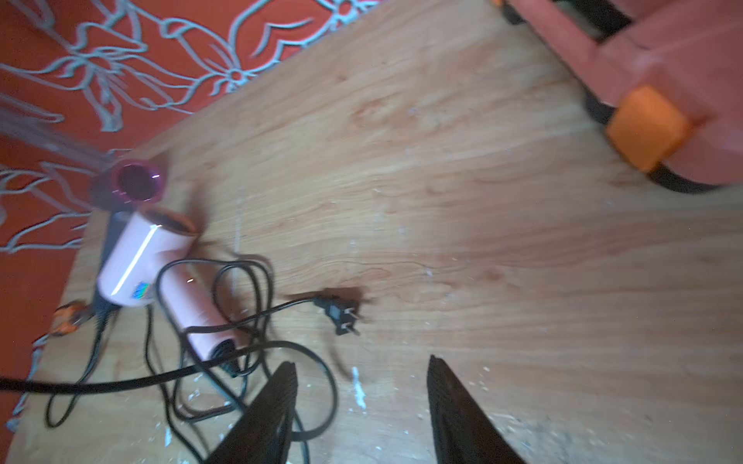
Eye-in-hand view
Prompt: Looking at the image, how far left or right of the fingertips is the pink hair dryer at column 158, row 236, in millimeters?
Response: Left: 259 mm

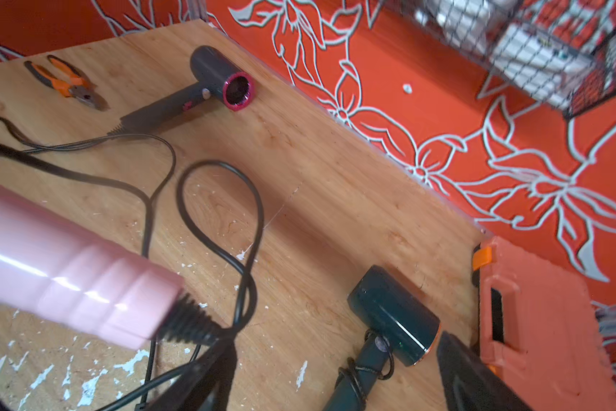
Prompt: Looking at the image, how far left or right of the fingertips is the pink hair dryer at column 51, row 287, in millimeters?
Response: Left: 114 mm

